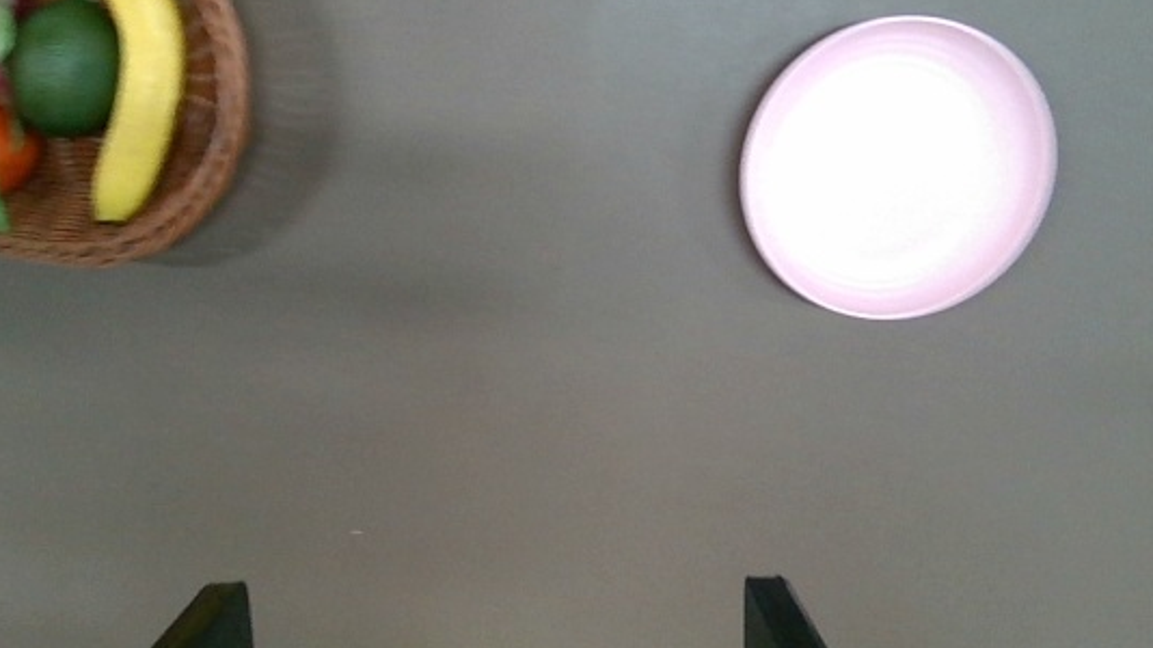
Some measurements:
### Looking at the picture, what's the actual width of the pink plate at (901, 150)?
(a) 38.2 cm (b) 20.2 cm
b

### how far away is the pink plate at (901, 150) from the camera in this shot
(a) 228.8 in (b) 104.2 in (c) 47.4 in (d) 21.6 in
d

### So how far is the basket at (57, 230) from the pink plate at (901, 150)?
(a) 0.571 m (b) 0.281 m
a

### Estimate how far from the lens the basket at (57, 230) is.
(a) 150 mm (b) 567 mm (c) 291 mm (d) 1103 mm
b

